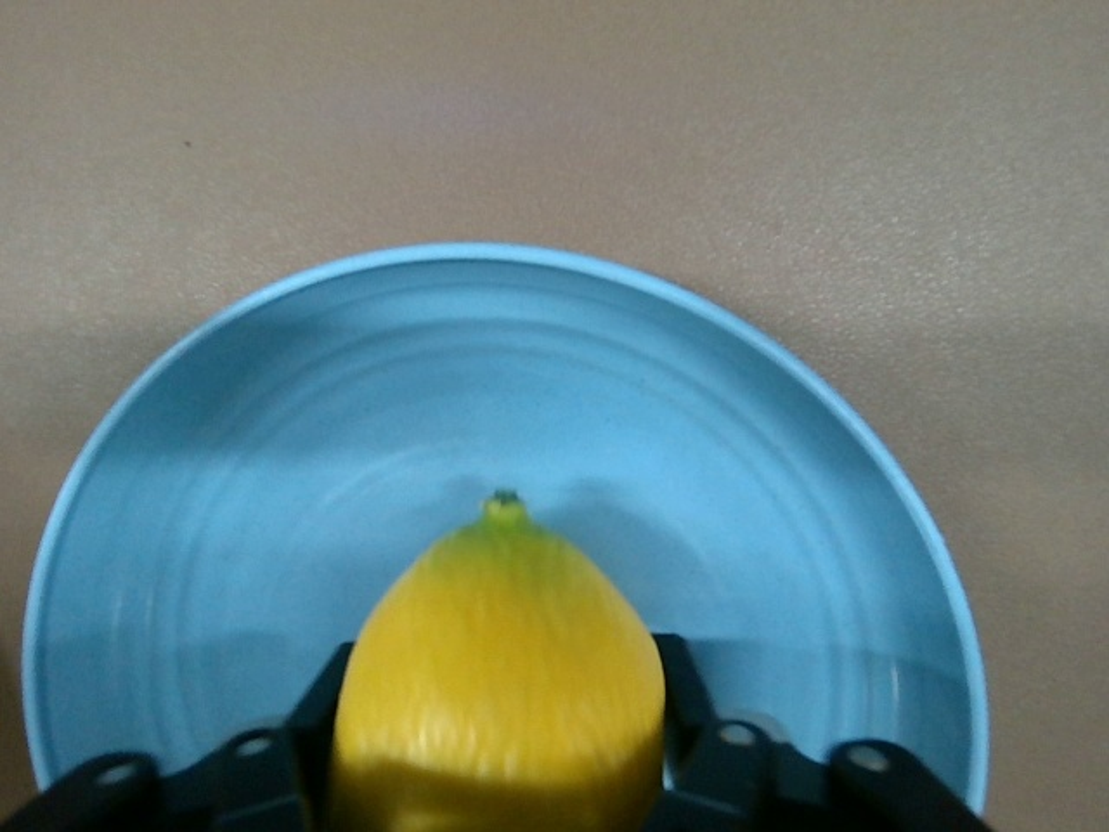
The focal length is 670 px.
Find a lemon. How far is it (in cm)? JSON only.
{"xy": [503, 689], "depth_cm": 9.9}
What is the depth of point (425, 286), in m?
0.129
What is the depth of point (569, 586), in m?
0.115
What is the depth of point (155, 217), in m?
0.155
